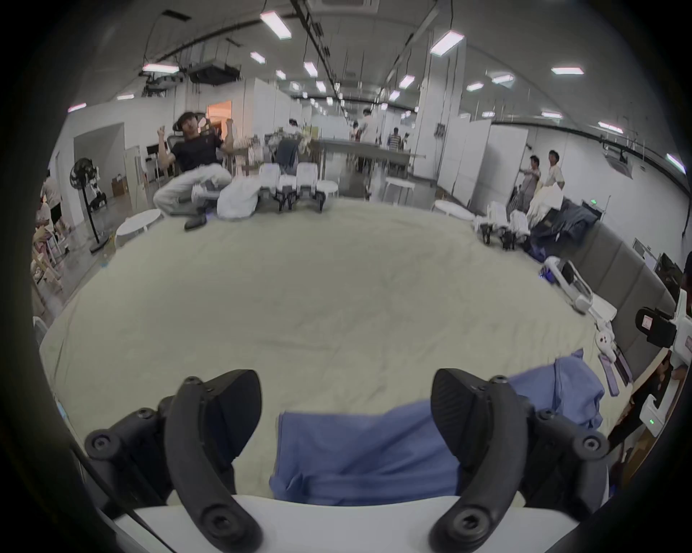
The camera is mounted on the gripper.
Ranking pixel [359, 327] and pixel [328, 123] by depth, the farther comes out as pixel [328, 123].
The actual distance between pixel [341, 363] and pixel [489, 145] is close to 434.0 centimeters.
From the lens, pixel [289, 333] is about 31.3 centimeters away.
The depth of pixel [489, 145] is 261.1 centimeters.
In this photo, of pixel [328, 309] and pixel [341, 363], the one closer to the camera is pixel [341, 363].
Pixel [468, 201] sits 326.5 centimeters from the camera.
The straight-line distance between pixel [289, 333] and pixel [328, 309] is 8.6 centimeters.
